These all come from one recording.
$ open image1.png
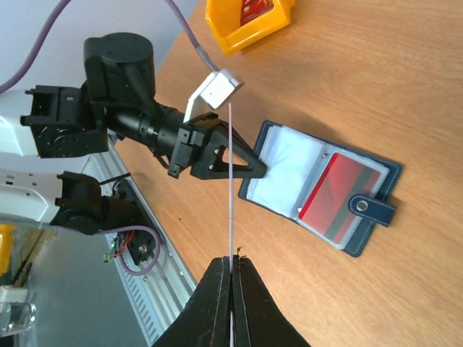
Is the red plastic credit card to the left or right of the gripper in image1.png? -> right
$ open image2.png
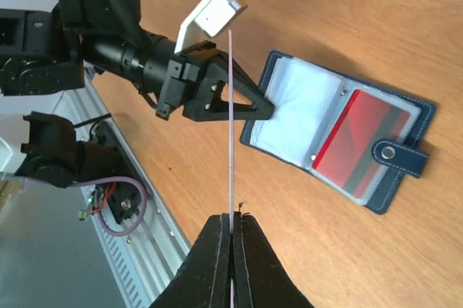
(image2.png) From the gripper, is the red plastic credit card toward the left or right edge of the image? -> right
